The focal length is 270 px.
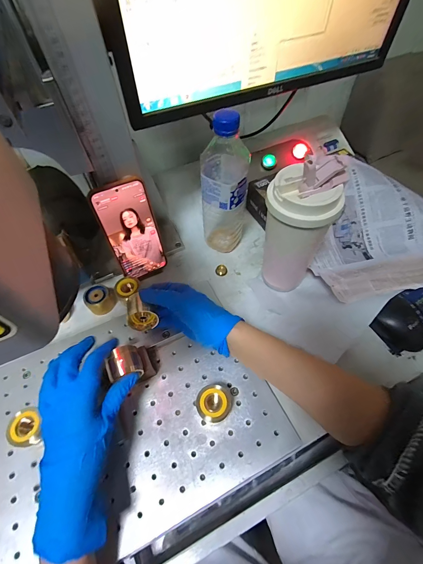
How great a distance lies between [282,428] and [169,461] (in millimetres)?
142

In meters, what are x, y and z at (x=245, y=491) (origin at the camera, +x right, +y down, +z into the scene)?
(0.044, 0.275, 0.356)

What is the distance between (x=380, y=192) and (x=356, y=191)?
43 millimetres

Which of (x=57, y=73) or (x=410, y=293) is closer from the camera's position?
(x=57, y=73)

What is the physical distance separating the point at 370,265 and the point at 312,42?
0.34 meters

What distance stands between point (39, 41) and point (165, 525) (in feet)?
1.59

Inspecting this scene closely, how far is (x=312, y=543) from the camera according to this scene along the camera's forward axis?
391 mm

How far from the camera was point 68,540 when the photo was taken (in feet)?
0.74

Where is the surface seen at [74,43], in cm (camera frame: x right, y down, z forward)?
(-12.6, -21.9, 24.9)

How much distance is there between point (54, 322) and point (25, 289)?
2.1cm

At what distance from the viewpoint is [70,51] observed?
0.25m

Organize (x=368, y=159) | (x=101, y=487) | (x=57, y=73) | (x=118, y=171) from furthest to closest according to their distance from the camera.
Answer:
1. (x=368, y=159)
2. (x=118, y=171)
3. (x=101, y=487)
4. (x=57, y=73)

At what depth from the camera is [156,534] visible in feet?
0.93

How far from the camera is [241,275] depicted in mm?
469

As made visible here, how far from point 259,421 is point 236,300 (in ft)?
0.59

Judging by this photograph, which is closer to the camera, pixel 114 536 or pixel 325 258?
pixel 114 536

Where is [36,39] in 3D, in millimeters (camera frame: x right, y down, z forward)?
(-152, -211, 236)

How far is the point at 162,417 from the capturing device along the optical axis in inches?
13.62

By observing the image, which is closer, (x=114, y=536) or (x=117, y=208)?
(x=114, y=536)

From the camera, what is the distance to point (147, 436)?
13.21 inches

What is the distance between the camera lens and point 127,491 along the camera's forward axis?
30.6 centimetres

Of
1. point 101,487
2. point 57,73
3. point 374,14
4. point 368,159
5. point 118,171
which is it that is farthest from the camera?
point 368,159

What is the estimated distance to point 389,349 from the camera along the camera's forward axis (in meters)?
0.39
